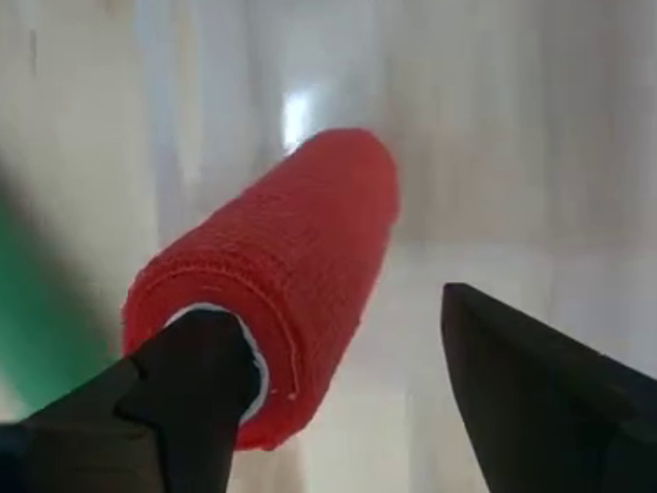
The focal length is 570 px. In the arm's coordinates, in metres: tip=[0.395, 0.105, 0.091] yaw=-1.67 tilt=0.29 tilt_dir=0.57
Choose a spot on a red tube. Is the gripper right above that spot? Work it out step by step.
Red tube: pixel (274, 279)
Going straight down, the gripper lands at: (352, 310)
Offset right in the image: about -0.012 m
Offset up in the image: about 0.010 m
Image right, in the arm's axes = (cos(yaw), sin(yaw)) = (cos(-1.67), sin(-1.67)) = (-0.099, -0.995)
Image up, in the arm's axes = (-sin(yaw), cos(yaw)) = (0.995, -0.099)
Move = offset right * image right + offset up * image up = -0.012 * (-0.099, -0.995) + 0.010 * (0.995, -0.099) = (0.011, 0.011) m
Goal = tip + move = (0.395, 0.105) + (0.011, 0.011) = (0.406, 0.116) m
Distance to move = sqrt(0.011^2 + 0.011^2) = 0.016 m
Lined up (within 0.02 m)? 0.016 < 0.02, so yes
